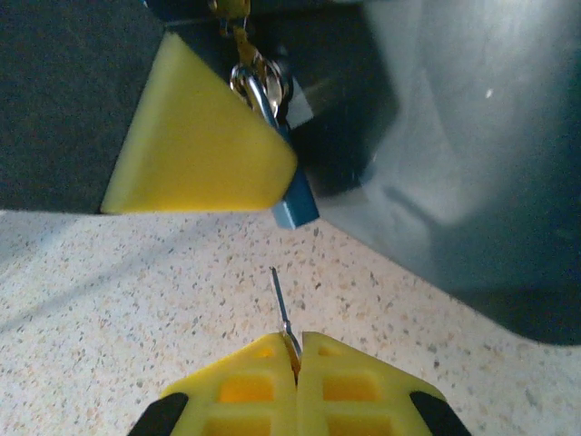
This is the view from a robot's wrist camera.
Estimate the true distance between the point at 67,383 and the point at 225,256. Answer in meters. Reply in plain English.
Approximately 0.117m.
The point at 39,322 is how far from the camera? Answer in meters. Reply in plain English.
Estimated at 0.241m.
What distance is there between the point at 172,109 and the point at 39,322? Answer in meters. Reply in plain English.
I get 0.253m.
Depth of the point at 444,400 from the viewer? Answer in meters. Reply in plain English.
The camera is 0.061m from the point at 444,400.
